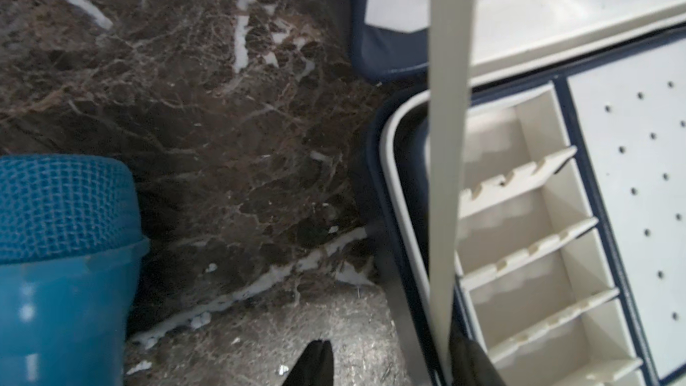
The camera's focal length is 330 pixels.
Determine whether the blue toy microphone seen at 50,245 is within 15 centimeters of the end-effector fingertips.

yes

